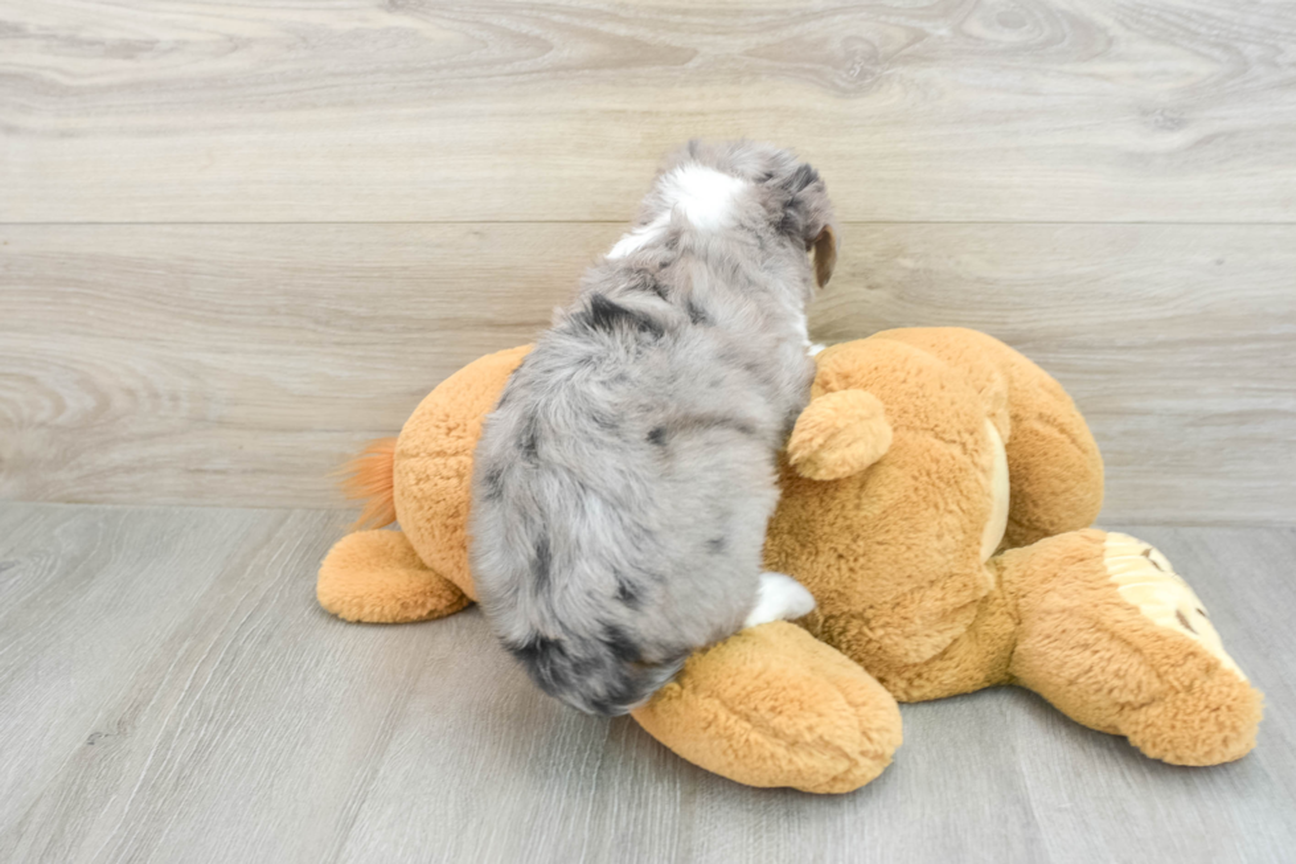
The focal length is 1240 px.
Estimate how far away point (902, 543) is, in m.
0.64
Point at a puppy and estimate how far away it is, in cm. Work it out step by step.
Position in the image: (656, 435)
Endpoints: (561, 697), (763, 146)
Apparent size = sqrt((763 - 561)^2 + (697 - 146)^2) = 587 px
Real size ≈ 28.6 cm
Distance = focal length * real size / apparent size = 1240 * 28.6 / 587 = 60.4 cm
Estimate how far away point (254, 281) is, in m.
0.86
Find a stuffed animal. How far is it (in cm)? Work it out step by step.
Position in the image: (880, 560)
Endpoints: (364, 514), (1204, 613)
Apparent size = sqrt((1204 - 364)^2 + (613 - 514)^2) = 846 px
Real size ≈ 44.5 cm
Distance = focal length * real size / apparent size = 1240 * 44.5 / 846 = 65.2 cm
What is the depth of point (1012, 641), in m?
0.66
